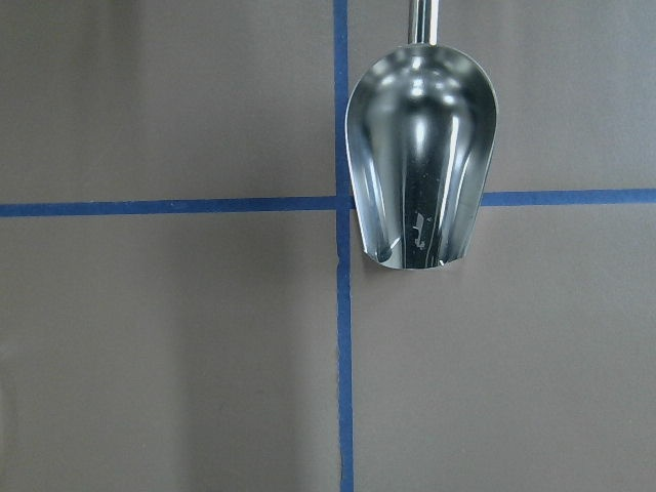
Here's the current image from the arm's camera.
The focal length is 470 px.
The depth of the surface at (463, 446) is 34.3 cm.
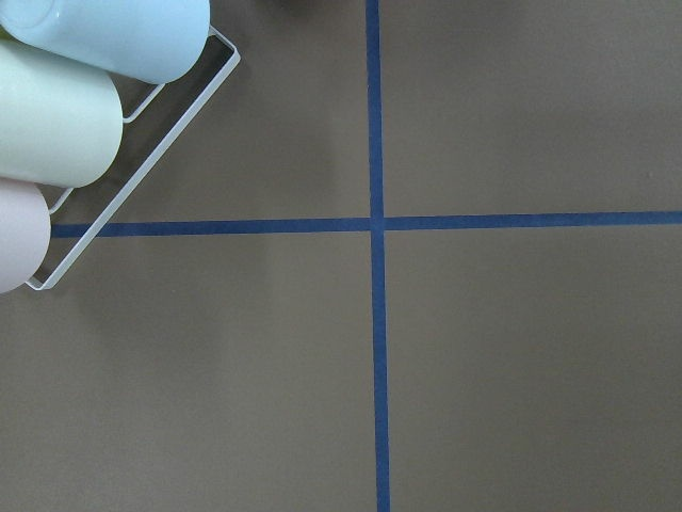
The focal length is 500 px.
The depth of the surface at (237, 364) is 37.0 cm.
